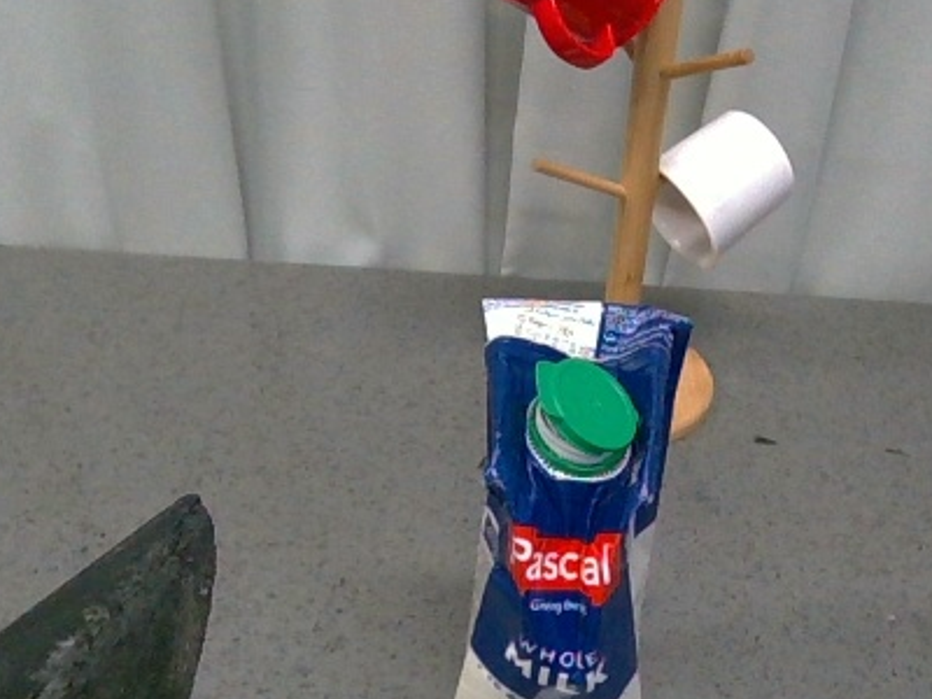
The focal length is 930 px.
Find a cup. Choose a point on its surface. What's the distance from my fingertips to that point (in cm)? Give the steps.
Where the fingertips would meet: pixel (591, 558), depth ~ 10.2 cm
Cup: pixel (725, 173), depth ~ 51.8 cm
Ahead = object depth - fingertip depth = 51.8 - 10.2 = 41.6 cm
Right of the fingertips ~ 11.1 cm
Down from the fingertips ~ -12.7 cm
Distance = sqrt(ahead**2 + right**2 + down**2) = sqrt(41.6**2 + 11.1**2 + (-12.7)**2) = 44.9 cm
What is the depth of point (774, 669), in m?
0.426
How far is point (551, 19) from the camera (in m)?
0.415
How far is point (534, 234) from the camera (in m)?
0.699
